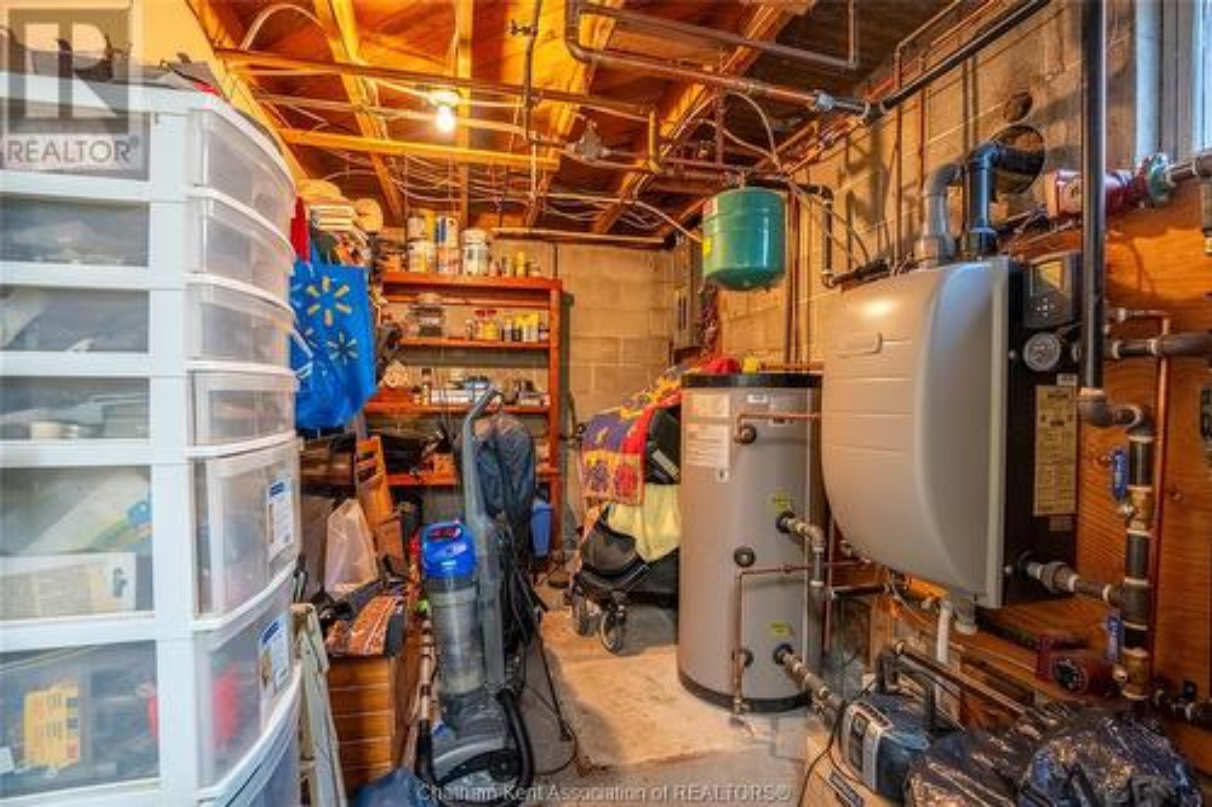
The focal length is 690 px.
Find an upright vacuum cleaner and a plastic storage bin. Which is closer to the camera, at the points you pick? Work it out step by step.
Upright vacuum cleaner: pixel (481, 621), depth ≈ 177.6 cm
Plastic storage bin: pixel (243, 682), depth ≈ 92.5 cm
Comparison: 92.5 < 177.6
Closer: plastic storage bin
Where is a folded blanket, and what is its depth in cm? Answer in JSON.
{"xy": [631, 435], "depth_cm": 248.3}
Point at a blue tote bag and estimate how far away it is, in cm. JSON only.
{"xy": [330, 342], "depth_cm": 158.1}
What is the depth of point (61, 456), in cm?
82.2
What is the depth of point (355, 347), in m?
1.617
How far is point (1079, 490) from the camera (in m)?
1.401
